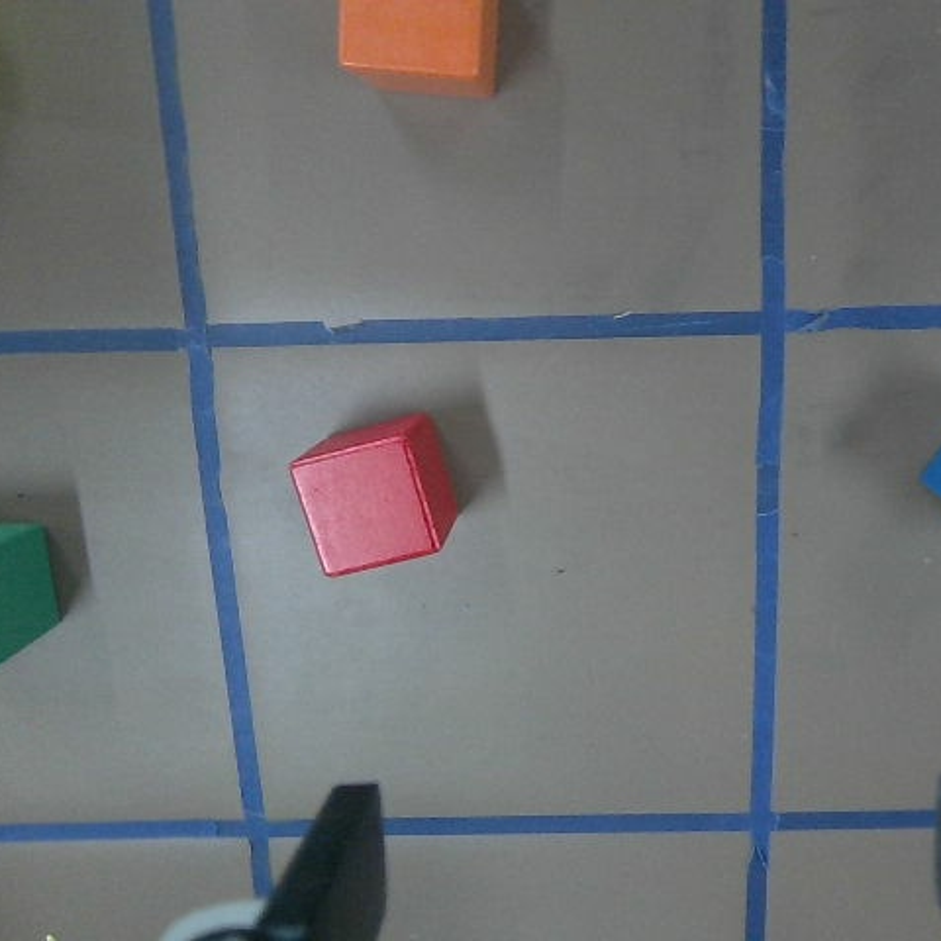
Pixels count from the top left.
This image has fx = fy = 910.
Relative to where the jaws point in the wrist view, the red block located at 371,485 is 3.0 cm up.
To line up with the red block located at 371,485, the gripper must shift left.
